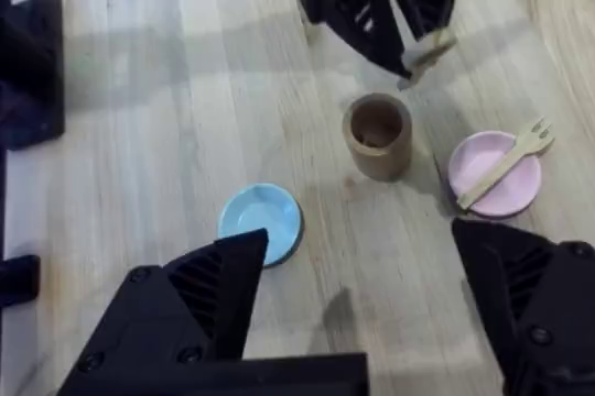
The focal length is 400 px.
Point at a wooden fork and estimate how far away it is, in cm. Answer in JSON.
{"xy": [534, 139], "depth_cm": 35.3}
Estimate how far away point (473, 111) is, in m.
0.389
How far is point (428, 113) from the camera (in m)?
0.395
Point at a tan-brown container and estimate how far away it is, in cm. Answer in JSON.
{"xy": [378, 119], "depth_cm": 36.2}
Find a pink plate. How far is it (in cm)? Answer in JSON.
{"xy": [483, 149], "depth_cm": 37.0}
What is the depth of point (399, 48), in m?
0.207
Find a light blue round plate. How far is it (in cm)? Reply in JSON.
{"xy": [262, 208], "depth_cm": 38.6}
